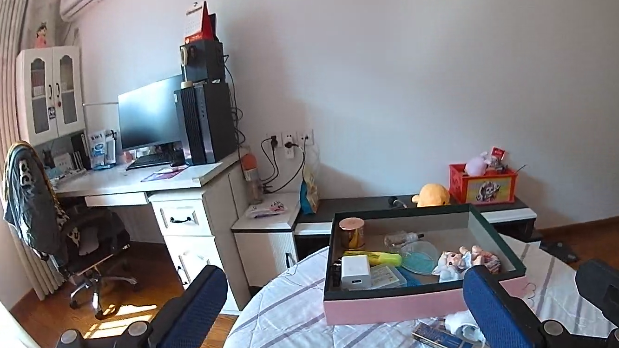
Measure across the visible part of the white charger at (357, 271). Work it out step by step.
True size: about 3.8 cm
Edges: (341, 273), (369, 271)
Size in the image = sqrt((369 - 341)^2 + (273 - 271)^2) = 28 px
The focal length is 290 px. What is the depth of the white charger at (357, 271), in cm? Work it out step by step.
Distance = focal length * true size / size in the image = 290 * 3.8 / 28 = 39.4 cm
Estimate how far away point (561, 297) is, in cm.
31.1
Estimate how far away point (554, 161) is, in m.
1.453
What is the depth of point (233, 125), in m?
1.391
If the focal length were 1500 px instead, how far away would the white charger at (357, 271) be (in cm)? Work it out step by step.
Distance = focal length * true size / size in the image = 1500 * 3.8 / 28 = 203.6 cm
